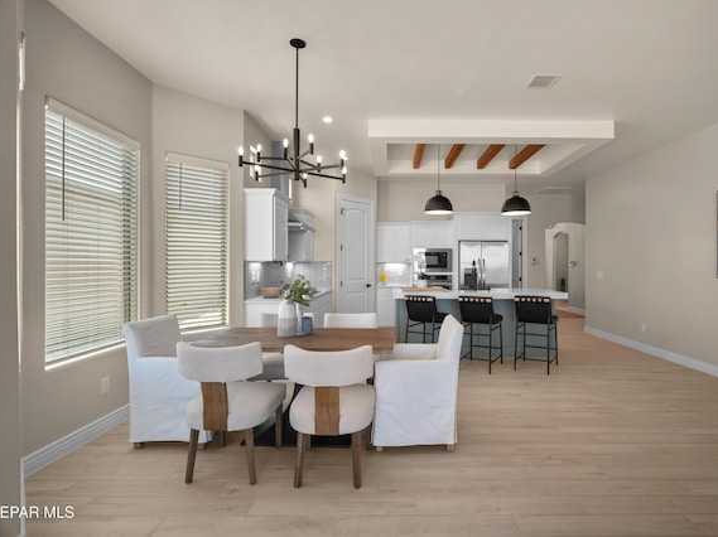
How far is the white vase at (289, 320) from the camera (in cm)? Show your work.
Edges: (288, 300), (287, 336)
Physical span: about 27.8 cm
Span in the image = sqrt((288 - 287)^2 + (336 - 300)^2) = 36 px
Focal length: about 390 px
Depth = focal length * physical span / span in the image = 390 * 27.8 / 36 = 301.2 cm
